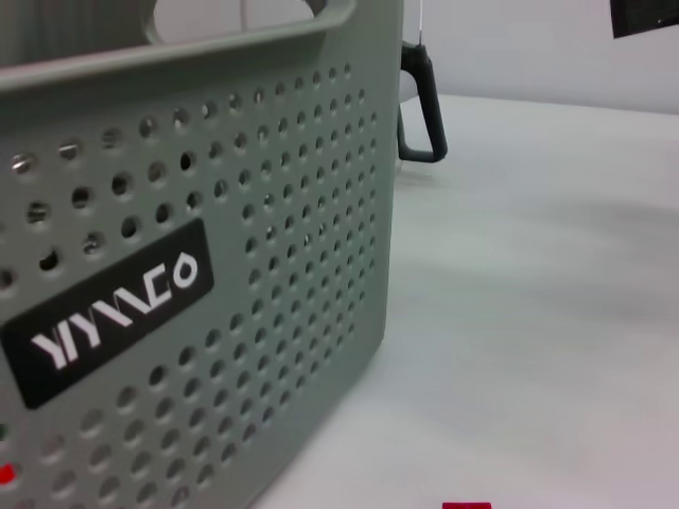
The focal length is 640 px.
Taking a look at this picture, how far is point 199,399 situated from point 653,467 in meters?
0.173

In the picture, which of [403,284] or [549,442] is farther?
[403,284]

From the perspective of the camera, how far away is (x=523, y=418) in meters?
0.270

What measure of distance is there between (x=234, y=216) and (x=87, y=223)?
48 mm

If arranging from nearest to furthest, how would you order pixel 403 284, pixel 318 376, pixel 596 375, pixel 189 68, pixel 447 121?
pixel 189 68 → pixel 318 376 → pixel 596 375 → pixel 403 284 → pixel 447 121

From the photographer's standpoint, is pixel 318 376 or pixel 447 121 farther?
pixel 447 121

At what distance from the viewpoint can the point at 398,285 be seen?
376 mm

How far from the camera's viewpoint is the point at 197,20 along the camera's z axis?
0.504m

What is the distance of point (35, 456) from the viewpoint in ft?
0.452

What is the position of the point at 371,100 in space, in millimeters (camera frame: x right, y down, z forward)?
(14, -58, 235)

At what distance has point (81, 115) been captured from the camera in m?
0.128

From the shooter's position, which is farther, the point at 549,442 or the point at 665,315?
the point at 665,315

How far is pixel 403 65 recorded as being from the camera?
0.486 metres

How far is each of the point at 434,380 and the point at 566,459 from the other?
0.066 meters

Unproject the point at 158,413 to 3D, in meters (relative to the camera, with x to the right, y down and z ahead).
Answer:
(-0.045, 0.040, 0.167)

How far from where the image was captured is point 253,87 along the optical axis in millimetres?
171

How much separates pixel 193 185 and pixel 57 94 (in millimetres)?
43

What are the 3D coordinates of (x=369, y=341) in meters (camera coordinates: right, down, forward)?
(0.017, 0.037, 0.286)

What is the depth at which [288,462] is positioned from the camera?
24.5 centimetres

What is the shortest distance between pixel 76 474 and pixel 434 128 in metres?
0.412

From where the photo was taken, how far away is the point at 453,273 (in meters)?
0.391

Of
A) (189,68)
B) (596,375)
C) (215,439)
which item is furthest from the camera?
(596,375)

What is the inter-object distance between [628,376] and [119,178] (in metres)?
0.247
